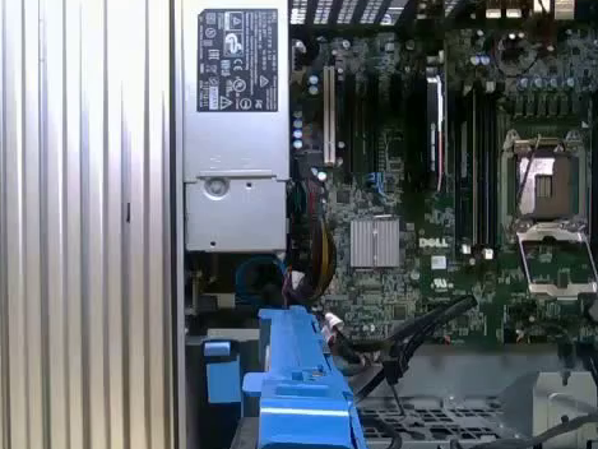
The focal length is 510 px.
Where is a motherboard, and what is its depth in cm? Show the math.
Position in the image: (464, 209)
Endpoints: (462, 29), (469, 342)
Size in pixels = √((469 − 462)² + (342 − 29)²) = 313 px
Physical size ≈ 27.9 cm
Distance = focal length × physical size ÷ size in pixels = 510 × 27.9 ÷ 313 = 45.5 cm
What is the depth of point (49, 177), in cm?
47.8
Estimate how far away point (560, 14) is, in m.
0.424
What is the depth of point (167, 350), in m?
0.484
